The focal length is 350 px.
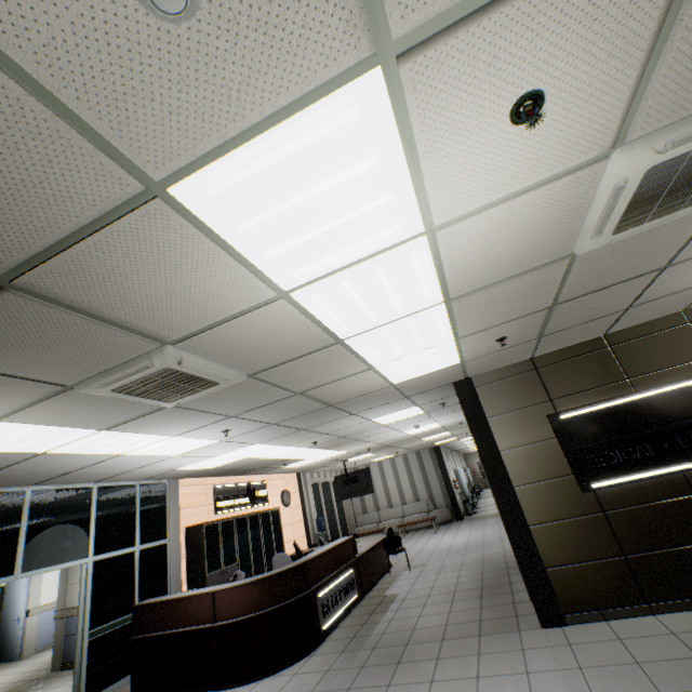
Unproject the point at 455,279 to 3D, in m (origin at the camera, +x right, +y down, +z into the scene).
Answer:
(0.83, -0.50, 2.62)

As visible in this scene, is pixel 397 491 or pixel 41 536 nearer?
pixel 41 536

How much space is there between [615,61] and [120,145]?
1.91 m

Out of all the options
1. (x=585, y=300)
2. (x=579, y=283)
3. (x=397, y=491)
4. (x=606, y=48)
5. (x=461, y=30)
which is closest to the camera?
(x=461, y=30)

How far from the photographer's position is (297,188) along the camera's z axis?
156 centimetres

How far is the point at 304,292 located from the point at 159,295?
0.87m

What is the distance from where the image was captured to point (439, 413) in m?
8.15

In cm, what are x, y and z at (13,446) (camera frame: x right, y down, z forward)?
(-360, 108, 375)

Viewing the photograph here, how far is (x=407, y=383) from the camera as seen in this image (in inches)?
198

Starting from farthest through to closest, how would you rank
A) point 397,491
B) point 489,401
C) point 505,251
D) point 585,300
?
point 397,491 > point 489,401 > point 585,300 > point 505,251

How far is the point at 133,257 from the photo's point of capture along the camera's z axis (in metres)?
1.72

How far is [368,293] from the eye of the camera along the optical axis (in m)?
2.52

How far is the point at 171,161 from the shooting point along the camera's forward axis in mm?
1324

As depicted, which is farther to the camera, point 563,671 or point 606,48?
point 563,671

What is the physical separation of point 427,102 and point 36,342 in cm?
257

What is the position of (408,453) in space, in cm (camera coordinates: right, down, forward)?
(307, 531, 1708)

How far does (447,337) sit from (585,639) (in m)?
3.72

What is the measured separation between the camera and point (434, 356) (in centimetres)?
418

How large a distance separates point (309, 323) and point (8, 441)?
354 cm

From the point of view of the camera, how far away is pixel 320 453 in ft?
32.4

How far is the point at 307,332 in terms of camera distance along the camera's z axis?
287 centimetres

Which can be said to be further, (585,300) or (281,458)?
(281,458)

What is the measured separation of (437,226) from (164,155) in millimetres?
1424
